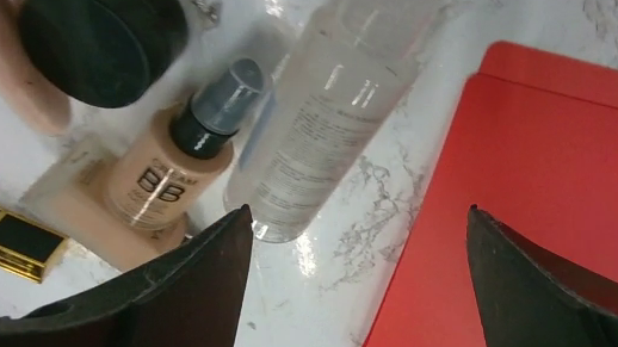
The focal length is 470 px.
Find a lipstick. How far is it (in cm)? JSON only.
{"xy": [14, 243], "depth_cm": 26.2}
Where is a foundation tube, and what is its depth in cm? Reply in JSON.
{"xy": [158, 172], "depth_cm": 18.4}
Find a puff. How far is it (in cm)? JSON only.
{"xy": [14, 88], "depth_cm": 16.3}
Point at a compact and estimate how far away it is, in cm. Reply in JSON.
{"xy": [102, 29], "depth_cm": 15.1}
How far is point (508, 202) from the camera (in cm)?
21.5
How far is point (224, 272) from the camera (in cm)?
12.0
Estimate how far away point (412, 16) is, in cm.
16.8
